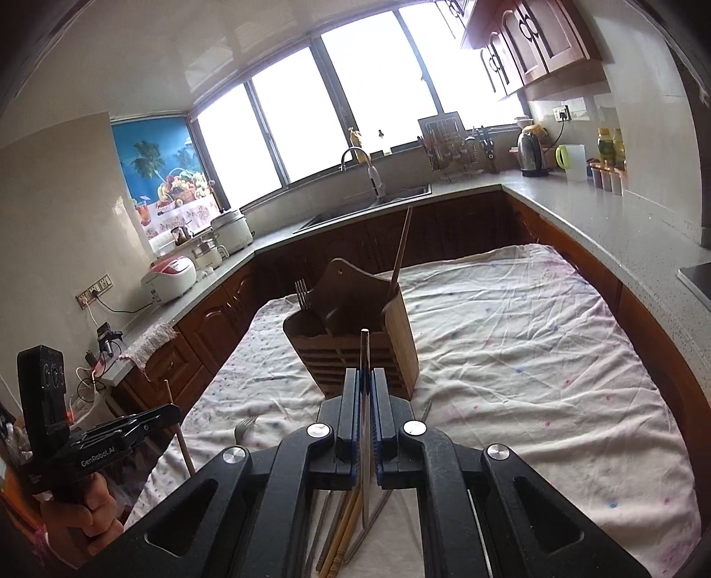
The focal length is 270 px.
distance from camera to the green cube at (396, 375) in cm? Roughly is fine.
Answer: not in this picture
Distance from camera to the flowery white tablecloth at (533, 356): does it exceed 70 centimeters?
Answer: no
